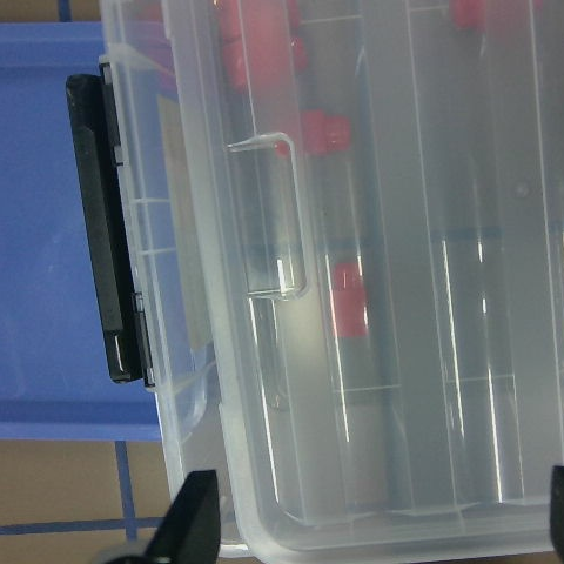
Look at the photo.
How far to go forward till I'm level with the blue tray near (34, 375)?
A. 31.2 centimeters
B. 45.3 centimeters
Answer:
A
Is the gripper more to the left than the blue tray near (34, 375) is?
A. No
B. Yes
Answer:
A
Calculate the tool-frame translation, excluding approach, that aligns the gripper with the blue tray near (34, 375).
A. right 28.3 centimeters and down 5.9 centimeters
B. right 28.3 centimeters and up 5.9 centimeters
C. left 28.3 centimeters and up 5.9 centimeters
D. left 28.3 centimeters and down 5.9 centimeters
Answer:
D
